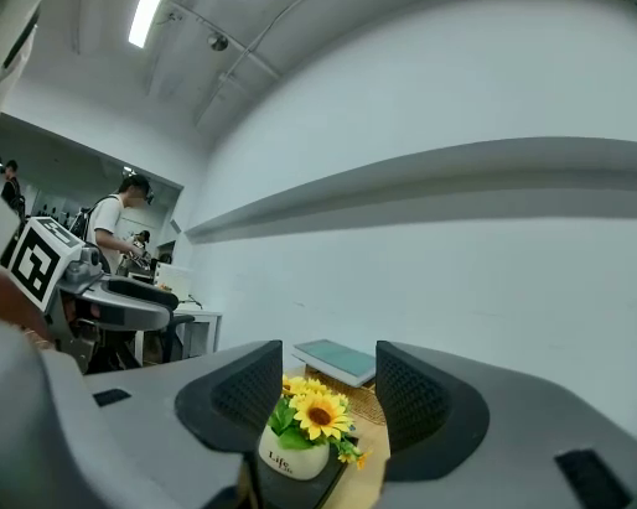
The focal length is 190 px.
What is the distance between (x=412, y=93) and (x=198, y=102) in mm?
3211

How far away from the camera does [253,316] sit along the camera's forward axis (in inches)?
41.60

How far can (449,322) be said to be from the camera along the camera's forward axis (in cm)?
45.3

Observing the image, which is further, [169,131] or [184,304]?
[169,131]

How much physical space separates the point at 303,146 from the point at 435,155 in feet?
2.072

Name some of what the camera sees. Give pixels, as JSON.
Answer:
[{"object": "person", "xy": [117, 226]}]

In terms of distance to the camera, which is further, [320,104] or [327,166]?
[320,104]

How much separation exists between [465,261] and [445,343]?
0.245 m

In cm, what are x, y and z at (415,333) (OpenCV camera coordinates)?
(29.3, 24.4, 50.7)

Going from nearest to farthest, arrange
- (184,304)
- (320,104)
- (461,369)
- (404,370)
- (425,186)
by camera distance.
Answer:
(461,369) < (404,370) < (425,186) < (320,104) < (184,304)

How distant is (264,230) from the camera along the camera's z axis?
1.179 metres

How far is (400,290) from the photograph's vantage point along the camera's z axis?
570 millimetres

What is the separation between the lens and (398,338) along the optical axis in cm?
53.7

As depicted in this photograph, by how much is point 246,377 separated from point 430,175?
0.696m

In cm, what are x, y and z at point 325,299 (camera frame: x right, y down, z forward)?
(2.7, 18.3, 75.6)

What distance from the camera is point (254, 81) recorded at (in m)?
1.628

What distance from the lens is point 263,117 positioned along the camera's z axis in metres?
1.421

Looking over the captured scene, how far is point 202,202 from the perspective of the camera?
1952 mm
